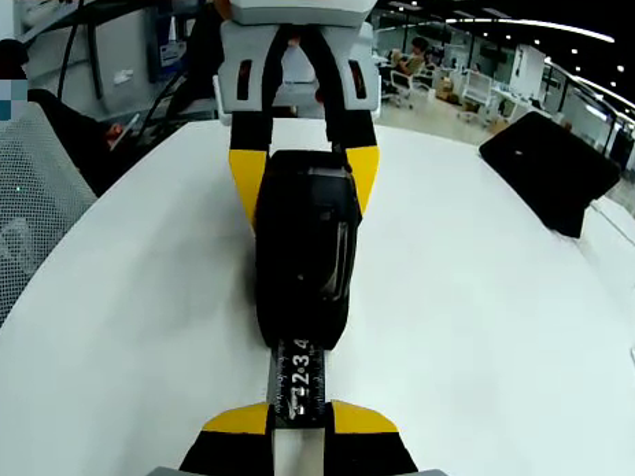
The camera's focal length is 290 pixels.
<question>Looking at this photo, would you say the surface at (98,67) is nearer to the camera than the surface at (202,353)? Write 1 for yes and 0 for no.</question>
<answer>0</answer>
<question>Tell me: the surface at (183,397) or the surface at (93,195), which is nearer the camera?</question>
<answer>The surface at (183,397).</answer>
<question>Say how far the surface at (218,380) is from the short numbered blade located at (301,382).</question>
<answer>4.5 centimetres.</answer>
